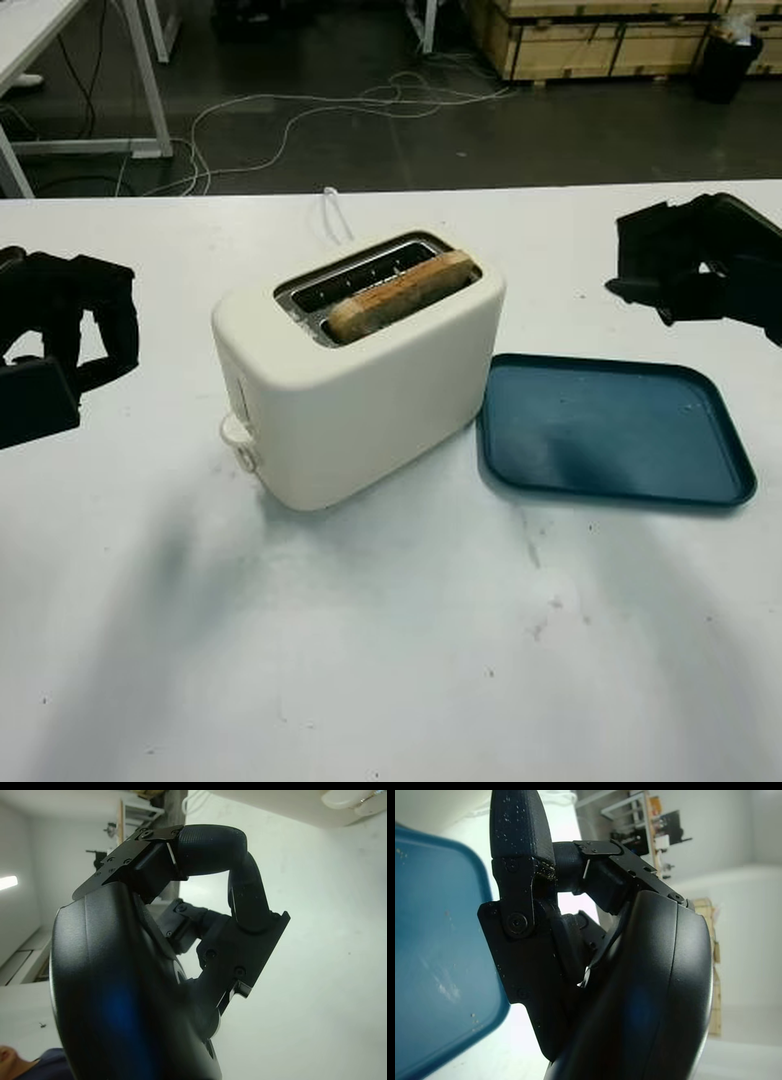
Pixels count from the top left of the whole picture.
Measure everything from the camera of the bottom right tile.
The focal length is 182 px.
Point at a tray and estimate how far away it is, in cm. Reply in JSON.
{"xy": [437, 959], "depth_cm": 19.7}
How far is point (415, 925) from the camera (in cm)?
18.2
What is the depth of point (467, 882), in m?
0.230
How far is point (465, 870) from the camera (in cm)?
23.0
